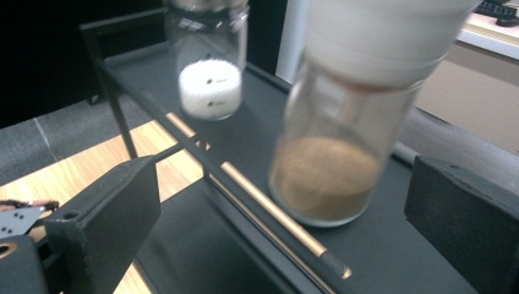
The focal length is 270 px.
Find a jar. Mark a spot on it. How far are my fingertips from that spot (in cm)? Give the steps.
Where the fingertips would meet: pixel (280, 162), depth ≈ 11.2 cm
Jar: pixel (206, 22), depth ≈ 17.1 cm
Forward = object depth - fingertip depth = 17.1 - 11.2 = 5.9 cm
Right of the fingertips ≈ -4.3 cm
Down from the fingertips ≈ -8.6 cm
Total distance = sqrt(forward^2 + right^2 + down^2) = sqrt(5.9^2 + (-4.3)^2 + (-8.6)^2) = 11.3 cm
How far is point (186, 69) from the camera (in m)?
0.196
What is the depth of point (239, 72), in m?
0.209
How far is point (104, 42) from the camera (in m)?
1.439
